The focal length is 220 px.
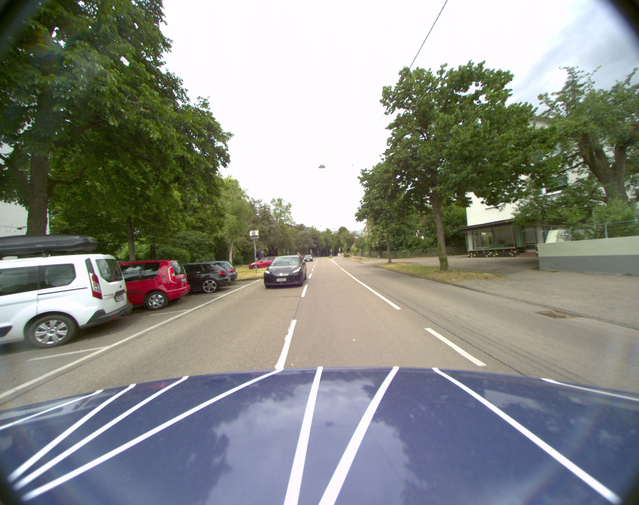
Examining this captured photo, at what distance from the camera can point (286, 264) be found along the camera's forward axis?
13463mm

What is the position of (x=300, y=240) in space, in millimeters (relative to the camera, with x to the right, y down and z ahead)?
(-6552, -4752, 72738)

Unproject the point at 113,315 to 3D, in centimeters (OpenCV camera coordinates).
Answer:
(-481, 139, 520)

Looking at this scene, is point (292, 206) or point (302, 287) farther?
point (292, 206)

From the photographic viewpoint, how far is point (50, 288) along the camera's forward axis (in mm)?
4487

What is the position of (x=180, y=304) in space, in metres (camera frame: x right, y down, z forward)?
(-5.34, 1.88, 8.56)

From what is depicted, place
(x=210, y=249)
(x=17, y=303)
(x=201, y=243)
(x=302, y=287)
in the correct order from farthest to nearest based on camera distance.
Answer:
1. (x=210, y=249)
2. (x=201, y=243)
3. (x=302, y=287)
4. (x=17, y=303)

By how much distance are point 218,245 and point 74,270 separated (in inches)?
1183

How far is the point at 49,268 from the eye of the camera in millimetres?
4418

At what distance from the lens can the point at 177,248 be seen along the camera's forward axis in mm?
24850

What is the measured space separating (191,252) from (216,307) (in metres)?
23.1

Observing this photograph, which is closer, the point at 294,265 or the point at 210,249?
the point at 294,265

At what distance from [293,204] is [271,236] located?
81.6 ft

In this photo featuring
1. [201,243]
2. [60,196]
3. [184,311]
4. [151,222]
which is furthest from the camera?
[201,243]

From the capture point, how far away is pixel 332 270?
20.8m

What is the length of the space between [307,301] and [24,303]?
6.30 m

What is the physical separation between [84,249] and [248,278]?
1050cm

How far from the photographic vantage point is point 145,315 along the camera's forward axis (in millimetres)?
7093

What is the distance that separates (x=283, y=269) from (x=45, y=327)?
734 cm

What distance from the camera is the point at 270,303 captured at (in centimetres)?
774

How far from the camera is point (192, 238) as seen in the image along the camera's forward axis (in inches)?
1075

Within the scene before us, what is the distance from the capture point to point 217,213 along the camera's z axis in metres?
32.6

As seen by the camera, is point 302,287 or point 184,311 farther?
point 302,287
